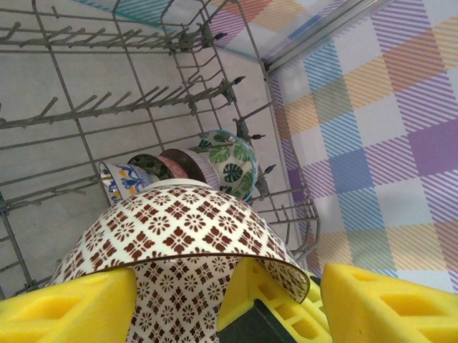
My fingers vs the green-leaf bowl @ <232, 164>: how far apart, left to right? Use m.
Right by 0.014m
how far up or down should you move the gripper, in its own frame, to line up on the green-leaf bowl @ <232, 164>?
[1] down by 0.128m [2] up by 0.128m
[1]
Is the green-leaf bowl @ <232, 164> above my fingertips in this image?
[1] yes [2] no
[1]
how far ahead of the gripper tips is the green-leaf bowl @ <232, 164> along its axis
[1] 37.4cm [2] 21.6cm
[1]
